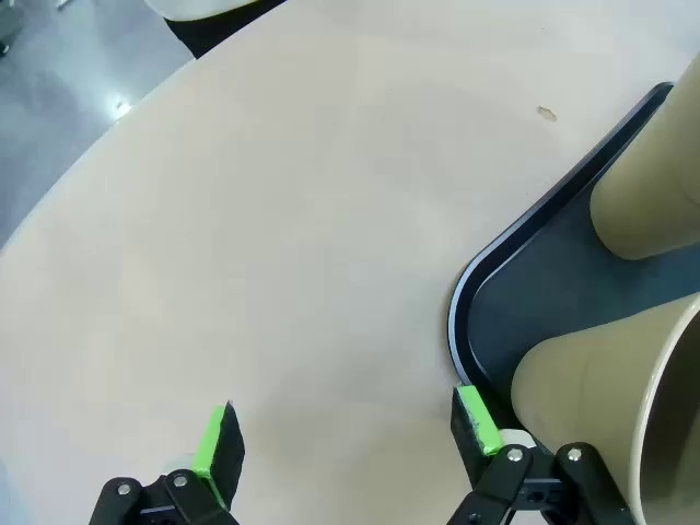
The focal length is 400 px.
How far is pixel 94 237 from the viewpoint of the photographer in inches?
11.10

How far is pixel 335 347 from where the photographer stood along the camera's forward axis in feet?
0.80

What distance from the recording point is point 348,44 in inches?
11.36

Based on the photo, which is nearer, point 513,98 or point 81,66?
point 513,98

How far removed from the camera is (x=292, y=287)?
0.836 ft

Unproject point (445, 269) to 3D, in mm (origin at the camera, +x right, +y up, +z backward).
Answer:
(60, 0, -246)

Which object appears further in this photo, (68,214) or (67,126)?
(67,126)

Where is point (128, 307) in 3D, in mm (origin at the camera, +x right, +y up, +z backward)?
(-168, -29, -266)

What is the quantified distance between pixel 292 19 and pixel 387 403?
0.32m

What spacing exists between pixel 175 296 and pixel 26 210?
1781 mm

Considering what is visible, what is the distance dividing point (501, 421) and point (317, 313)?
0.13 meters

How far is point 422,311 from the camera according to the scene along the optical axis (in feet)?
0.80

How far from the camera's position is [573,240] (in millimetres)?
237

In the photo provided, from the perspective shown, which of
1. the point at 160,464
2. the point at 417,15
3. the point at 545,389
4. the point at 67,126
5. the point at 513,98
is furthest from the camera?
the point at 67,126

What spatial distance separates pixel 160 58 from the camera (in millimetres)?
1436

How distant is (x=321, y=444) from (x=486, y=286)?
5.66 inches

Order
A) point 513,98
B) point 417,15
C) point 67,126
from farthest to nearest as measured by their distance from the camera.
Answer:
1. point 67,126
2. point 417,15
3. point 513,98

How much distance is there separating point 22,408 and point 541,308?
1.457 feet

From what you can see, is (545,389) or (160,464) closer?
(545,389)

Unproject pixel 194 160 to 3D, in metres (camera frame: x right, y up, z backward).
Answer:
(-0.121, 0.084, -0.283)

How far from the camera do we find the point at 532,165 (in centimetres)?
25.2

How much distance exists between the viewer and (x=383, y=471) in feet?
0.74

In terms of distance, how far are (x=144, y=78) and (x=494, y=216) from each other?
1.73 metres
